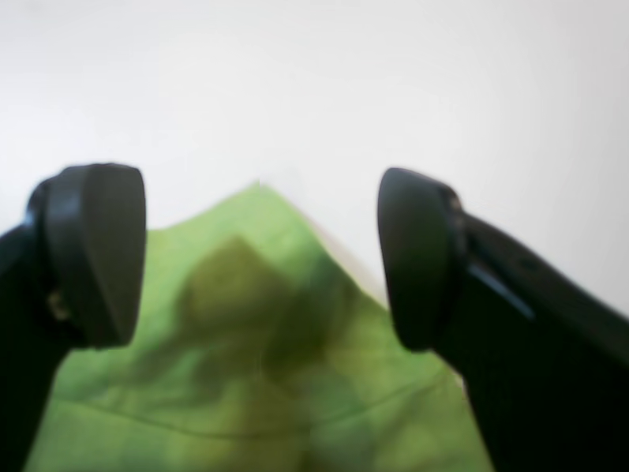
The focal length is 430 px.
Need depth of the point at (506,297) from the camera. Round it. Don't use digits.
Seven centimetres
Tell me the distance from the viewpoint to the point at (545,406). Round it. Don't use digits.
Seven centimetres
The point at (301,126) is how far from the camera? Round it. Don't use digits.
Seventeen centimetres
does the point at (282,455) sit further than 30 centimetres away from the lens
No
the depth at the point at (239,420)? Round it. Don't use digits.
Fifteen centimetres
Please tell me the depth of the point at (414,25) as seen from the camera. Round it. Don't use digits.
Eighteen centimetres
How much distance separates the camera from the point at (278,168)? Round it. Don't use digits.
Seventeen centimetres
